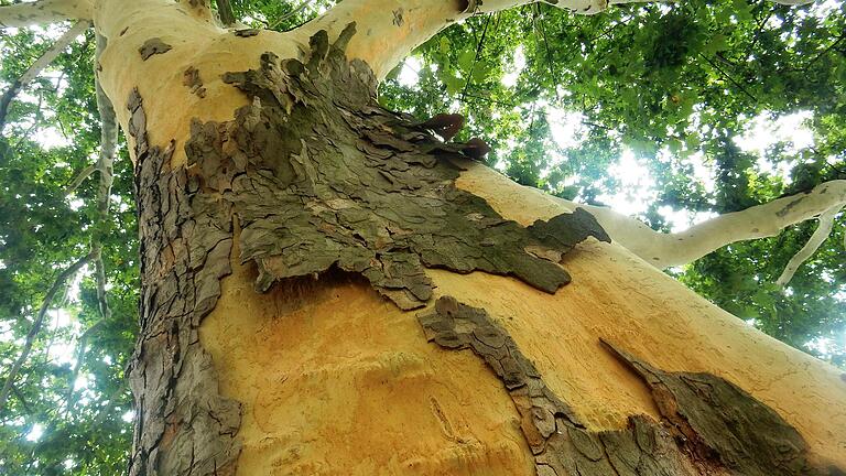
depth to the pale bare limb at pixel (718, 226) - 2.62 m
